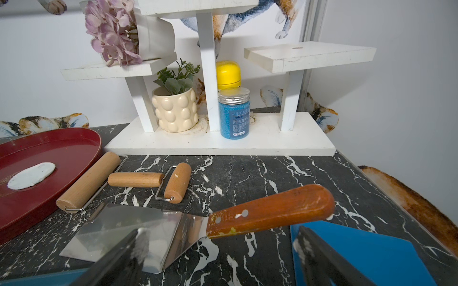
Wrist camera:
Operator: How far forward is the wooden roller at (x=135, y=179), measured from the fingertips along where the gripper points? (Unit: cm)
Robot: 14.1 centimeters
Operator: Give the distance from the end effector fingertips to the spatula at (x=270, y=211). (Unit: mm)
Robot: 53 millimeters
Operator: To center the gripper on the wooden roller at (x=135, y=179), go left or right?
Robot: left
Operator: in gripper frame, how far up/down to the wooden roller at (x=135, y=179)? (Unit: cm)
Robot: 7.2 centimeters down
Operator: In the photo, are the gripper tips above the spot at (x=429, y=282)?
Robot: yes
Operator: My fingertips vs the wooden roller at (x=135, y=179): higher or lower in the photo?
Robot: lower
